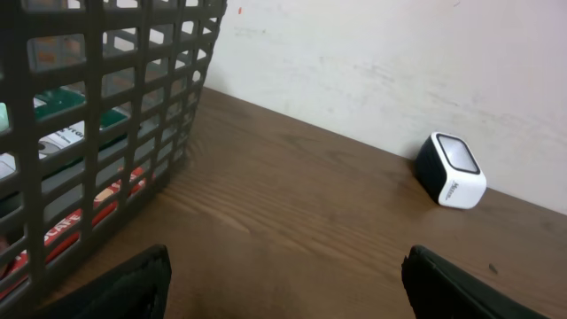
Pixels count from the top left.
<question>ok so pixel x=208, y=302 and pixel x=269, y=128, which one is further away from the camera in this shot</question>
<answer>pixel x=269, y=128</answer>
<question>Determine whether pixel x=190, y=186 is positioned at a distance of less than 80 cm from the camera. Return a boolean.</question>
<answer>true</answer>
<question>From the camera, how far is pixel x=193, y=188 in centimetres? Digits only.</question>
<answer>35.2</answer>
